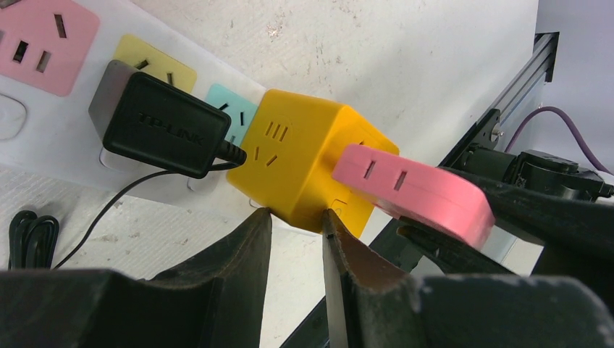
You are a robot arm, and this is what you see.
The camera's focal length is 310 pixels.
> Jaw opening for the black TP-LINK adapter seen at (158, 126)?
About 0.025 metres.
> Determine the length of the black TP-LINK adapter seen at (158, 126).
About 0.061 metres.
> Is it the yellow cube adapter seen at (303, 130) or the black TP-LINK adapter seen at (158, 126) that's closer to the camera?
The black TP-LINK adapter.
